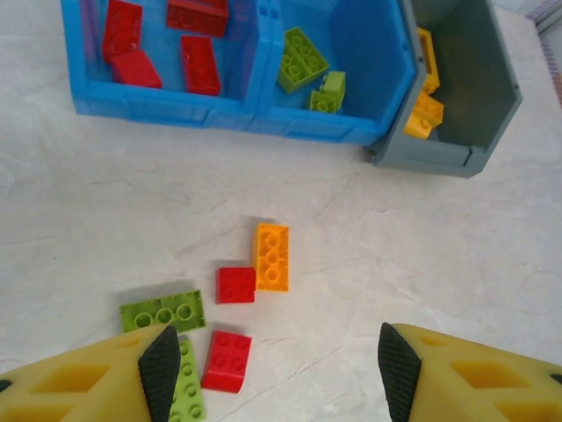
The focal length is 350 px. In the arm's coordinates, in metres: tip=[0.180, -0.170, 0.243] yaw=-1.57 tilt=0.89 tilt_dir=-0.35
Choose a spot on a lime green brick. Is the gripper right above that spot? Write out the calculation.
Lime green brick: pixel (188, 404)
Spot straight below the gripper: (171, 342)
Gap right in the image ~ 0.017 m
Gap up in the image ~ -0.047 m
Image right, in the arm's axes = (cos(yaw), sin(yaw)) = (cos(-1.57), sin(-1.57)) = (0.001, -1.000)
Image up, in the arm's axes = (-sin(yaw), cos(yaw)) = (1.000, 0.001)
Move = gap right * image right + gap up * image up = 0.017 * (0.001, -1.000) + (-0.047) * (1.000, 0.001) = (-0.047, -0.017) m
Goal = tip + move = (0.180, -0.170) + (-0.047, -0.017) = (0.133, -0.187) m
Length of the move = sqrt((-0.047)**2 + (-0.017)**2) = 0.050 m
Lined up (within 0.02 m)? 0.050 >= 0.02, so no
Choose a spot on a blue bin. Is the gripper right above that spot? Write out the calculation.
Blue bin: pixel (360, 35)
Spot straight below the gripper: (171, 342)
Gap right in the image ~ 0.173 m
Gap up in the image ~ 0.337 m
Image right, in the arm's axes = (cos(yaw), sin(yaw)) = (cos(-1.57), sin(-1.57)) = (0.001, -1.000)
Image up, in the arm's axes = (-sin(yaw), cos(yaw)) = (1.000, 0.001)
Move = gap right * image right + gap up * image up = 0.173 * (0.001, -1.000) + 0.337 * (1.000, 0.001) = (0.337, -0.173) m
Goal = tip + move = (0.180, -0.170) + (0.337, -0.173) = (0.517, -0.343) m
Length of the move = sqrt(0.337**2 + (-0.173)**2) = 0.379 m
Lined up (within 0.02 m)? 0.379 >= 0.02, so no
